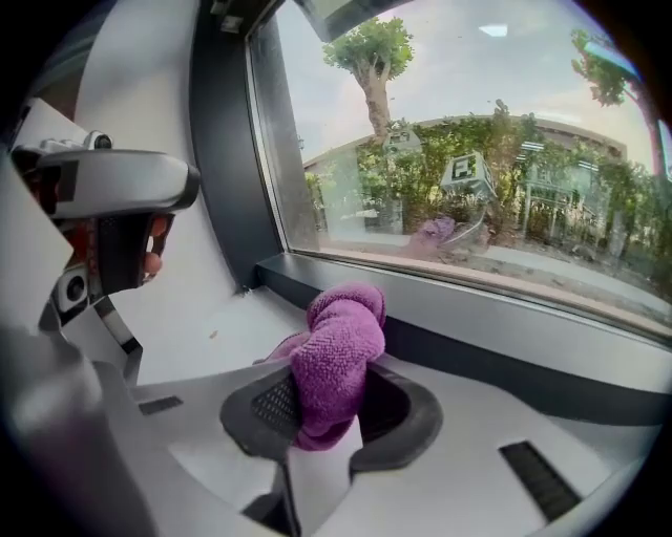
Q: distance from camera to the spot at pixel <455, 327>?
A: The spot at pixel <455, 327> sits about 9.6 cm away.
Q: So which is further, the spot at pixel <313, 191> or the spot at pixel <309, 370>?
A: The more distant is the spot at pixel <313, 191>.
Q: What's the z-distance of the spot at pixel <340, 300> from the camera?
A: Around 10.1 cm.
Q: How far back from the lens is the spot at pixel <453, 331>?
A: It's 9.3 cm away.
Q: Which has the lower depth value, the spot at pixel <330, 201> or the spot at pixel <395, 146>?
A: I'd say the spot at pixel <395, 146>.
Q: Let me check the distance from the spot at pixel <340, 300> to the spot at pixel <330, 201>.
A: Somewhere around 19.2 cm.
